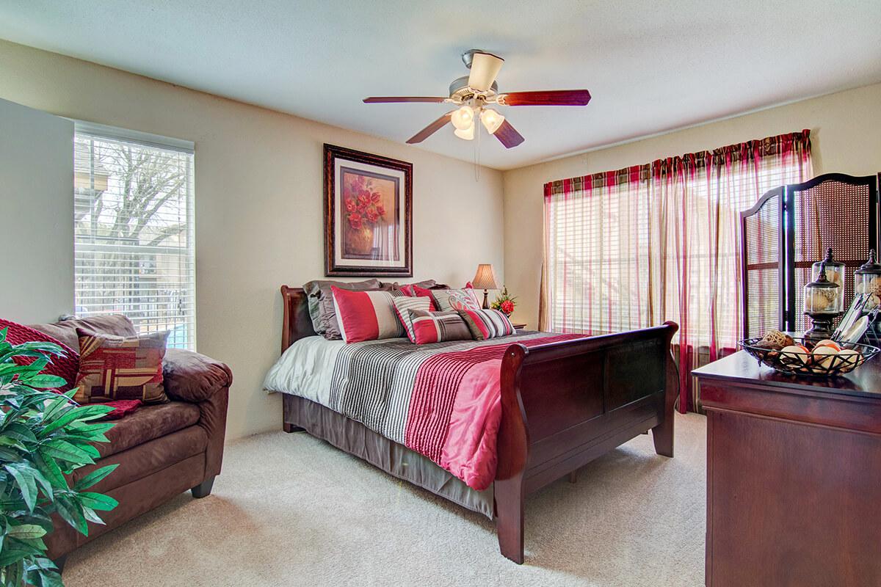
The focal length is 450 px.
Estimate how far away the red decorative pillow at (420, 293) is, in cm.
381.2
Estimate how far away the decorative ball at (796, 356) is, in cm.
135.2
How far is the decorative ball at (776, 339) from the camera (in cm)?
145.9
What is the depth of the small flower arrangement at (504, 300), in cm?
466.0
